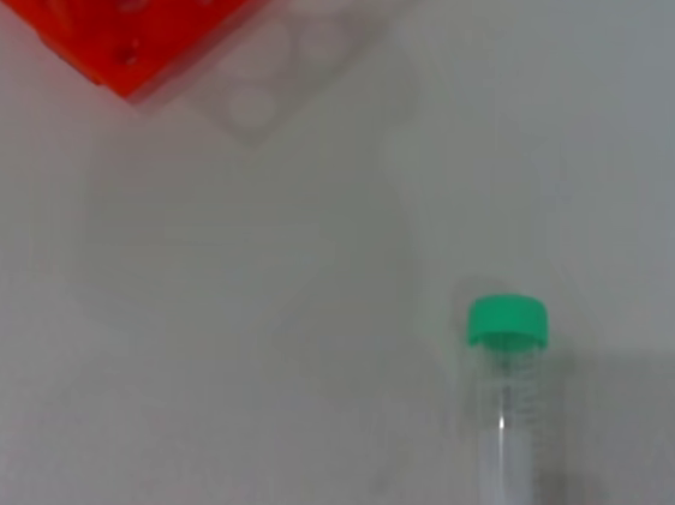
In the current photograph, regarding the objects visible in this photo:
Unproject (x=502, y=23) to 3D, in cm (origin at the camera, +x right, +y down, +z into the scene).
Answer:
(6.6, -9.2, 29.4)

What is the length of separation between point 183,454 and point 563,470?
0.373 ft

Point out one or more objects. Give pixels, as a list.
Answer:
- tube (508, 433)

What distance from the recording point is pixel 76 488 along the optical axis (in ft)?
0.689

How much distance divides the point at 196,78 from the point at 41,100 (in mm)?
56

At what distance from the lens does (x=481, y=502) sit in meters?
0.216

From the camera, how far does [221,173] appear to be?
25.7 cm

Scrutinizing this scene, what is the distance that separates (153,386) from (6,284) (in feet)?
0.194

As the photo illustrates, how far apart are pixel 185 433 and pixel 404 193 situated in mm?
110

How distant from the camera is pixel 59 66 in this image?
0.270m

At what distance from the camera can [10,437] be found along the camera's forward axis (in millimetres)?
214

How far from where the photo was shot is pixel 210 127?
0.264m

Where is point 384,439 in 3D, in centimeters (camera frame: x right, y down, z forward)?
(1.4, 5.7, 22.2)

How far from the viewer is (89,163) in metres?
0.254

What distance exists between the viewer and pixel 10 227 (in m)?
0.242
